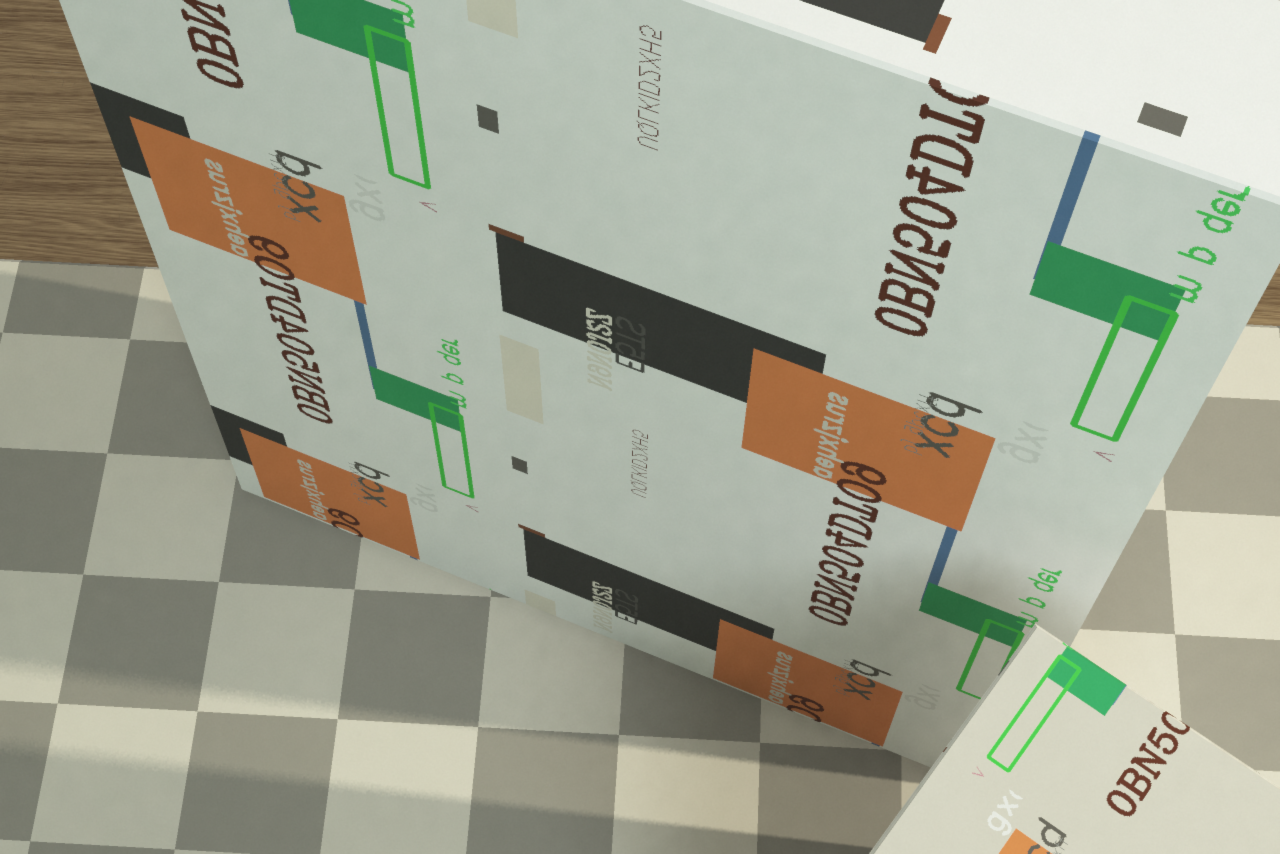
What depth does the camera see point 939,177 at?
approximately 32.0 cm
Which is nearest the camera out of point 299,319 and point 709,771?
point 299,319
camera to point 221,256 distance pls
approximately 45.1 cm
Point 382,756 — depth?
approximately 54.0 cm
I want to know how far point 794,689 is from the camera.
approximately 53.2 cm
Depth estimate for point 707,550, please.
approximately 47.9 cm
